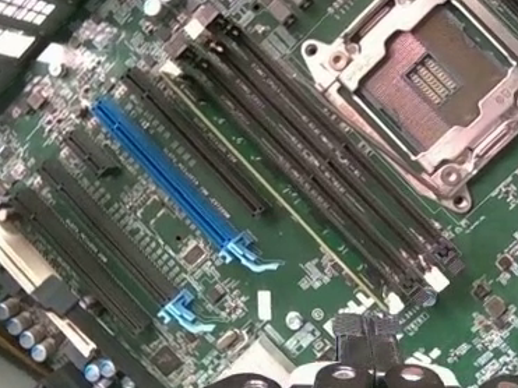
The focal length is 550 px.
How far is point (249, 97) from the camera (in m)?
0.254
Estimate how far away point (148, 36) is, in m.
0.259
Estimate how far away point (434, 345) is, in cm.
24.9
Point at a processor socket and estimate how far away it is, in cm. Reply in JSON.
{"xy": [430, 77], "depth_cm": 24.1}
